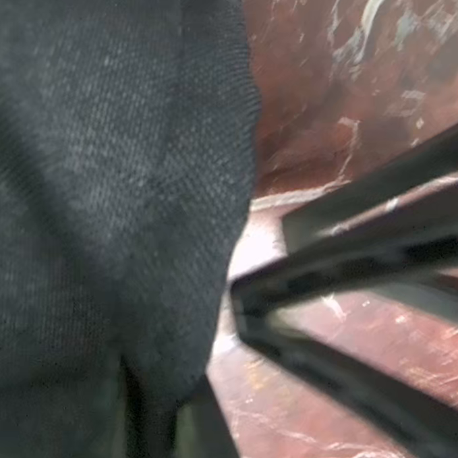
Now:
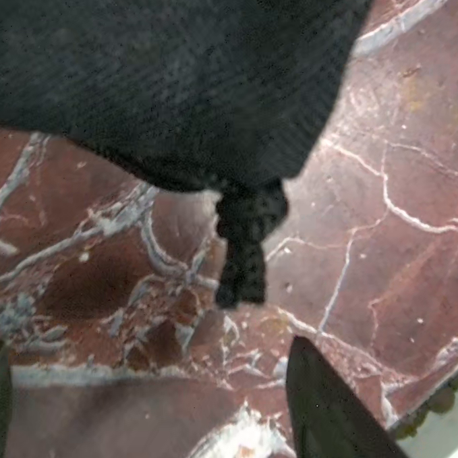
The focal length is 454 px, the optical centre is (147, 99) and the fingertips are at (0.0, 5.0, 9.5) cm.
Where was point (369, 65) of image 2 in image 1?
[225, 359]
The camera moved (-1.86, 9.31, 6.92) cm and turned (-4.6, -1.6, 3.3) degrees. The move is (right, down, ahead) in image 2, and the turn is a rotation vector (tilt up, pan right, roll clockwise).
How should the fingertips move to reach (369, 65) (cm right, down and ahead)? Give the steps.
Match in image 1: (225, 359)
Lens distortion: small, but non-square pixels can throw off triangulation
Estimated depth: about 12.7 cm
Right of the camera = (x - centre x) * depth / focal length = (369 - 147) * 12.7 / 454 = 6.2 cm
Down from the camera = (y - centre y) * depth / focal length = (65 - 99) * 12.7 / 454 = -1.0 cm
Offset = (right, down, depth) - fingertips = (6.2, -1.0, 12.7) - (0.0, 5.0, 9.5) = (6.2, -6.0, 3.2) cm
Would the fingertips close on that exact spot? no
